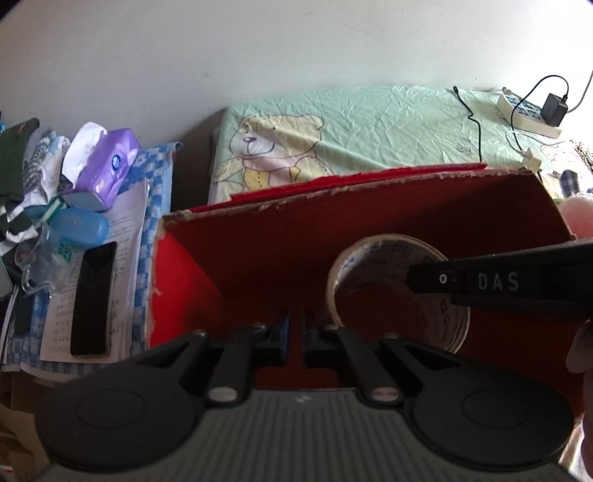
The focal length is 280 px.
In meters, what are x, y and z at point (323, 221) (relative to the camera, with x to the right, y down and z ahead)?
(0.012, -0.017, 0.190)

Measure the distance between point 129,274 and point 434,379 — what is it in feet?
1.157

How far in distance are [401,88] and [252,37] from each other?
12.14 inches

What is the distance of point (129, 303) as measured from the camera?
0.922 feet

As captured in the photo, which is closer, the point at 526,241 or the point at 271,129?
the point at 526,241

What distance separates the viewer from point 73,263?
315 mm

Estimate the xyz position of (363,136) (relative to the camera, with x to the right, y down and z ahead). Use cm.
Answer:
(8.8, -16.6, 38.8)

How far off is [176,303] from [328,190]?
0.393 feet

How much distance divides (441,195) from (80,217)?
1.571ft

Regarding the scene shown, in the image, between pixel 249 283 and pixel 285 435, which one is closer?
pixel 285 435

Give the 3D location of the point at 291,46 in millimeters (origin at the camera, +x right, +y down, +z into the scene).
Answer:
(-24, -356, 397)

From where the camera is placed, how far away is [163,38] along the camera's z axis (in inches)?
12.94

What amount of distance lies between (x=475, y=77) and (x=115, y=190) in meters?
0.772

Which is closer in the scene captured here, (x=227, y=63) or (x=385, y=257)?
(x=385, y=257)

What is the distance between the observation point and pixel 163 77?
15.54 inches

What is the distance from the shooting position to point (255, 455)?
0.133 feet

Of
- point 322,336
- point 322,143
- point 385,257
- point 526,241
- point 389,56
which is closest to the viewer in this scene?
point 322,336

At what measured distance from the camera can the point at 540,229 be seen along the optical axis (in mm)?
165

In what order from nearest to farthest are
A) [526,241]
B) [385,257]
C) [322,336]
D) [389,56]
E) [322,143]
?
1. [322,336]
2. [385,257]
3. [526,241]
4. [322,143]
5. [389,56]

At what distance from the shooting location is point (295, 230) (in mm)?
193

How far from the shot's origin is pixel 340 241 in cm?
21.5

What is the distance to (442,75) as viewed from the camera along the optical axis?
0.457m

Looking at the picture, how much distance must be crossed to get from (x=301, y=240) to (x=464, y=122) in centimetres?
41.9
